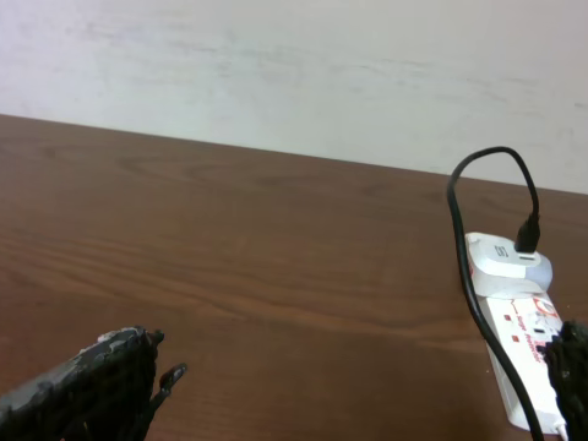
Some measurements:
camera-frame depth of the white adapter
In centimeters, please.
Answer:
About 33.2cm.
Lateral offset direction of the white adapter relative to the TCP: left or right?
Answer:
Right.
